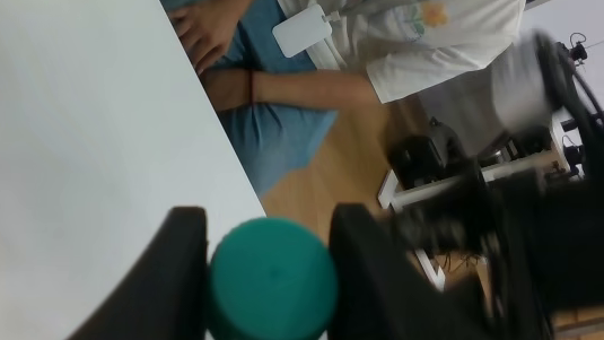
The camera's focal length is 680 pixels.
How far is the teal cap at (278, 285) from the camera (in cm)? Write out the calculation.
Real size ~ 2.0 cm
Endpoints: (208, 285), (336, 285)
Size in pixels = 336 - 208 = 128 px
Distance = focal length * real size / size in pixels = 680 * 2.0 / 128 = 10.6 cm
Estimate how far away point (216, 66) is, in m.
1.134
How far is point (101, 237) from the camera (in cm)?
47.8
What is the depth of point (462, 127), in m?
3.296
